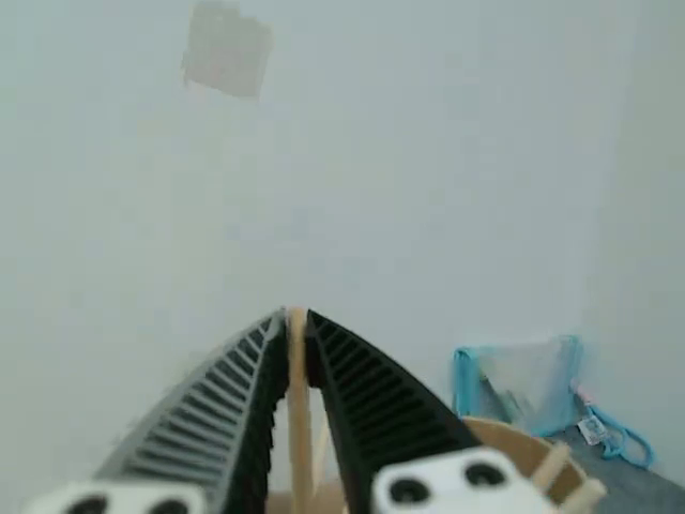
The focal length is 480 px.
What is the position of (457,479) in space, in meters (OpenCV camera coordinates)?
(0.017, 0.033, 0.072)

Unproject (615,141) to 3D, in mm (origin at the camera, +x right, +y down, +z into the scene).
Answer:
(347, -147, 612)

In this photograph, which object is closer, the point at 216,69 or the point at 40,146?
the point at 40,146

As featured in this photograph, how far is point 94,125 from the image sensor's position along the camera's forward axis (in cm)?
30.6

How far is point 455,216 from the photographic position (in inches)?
19.29

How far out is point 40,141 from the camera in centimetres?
29.3

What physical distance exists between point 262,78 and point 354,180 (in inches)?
4.42

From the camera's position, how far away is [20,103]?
284 millimetres

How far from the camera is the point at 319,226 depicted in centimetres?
40.7

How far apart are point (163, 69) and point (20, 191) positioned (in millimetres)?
117

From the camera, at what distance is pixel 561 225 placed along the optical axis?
591mm

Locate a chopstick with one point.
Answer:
[301, 427]

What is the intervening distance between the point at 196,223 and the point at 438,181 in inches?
9.28

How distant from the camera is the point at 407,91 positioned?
1.404 ft

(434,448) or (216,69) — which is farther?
(216,69)

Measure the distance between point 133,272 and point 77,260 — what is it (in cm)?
3.5

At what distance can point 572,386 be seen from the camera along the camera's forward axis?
65.3cm

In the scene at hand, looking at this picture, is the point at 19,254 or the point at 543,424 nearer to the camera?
the point at 19,254
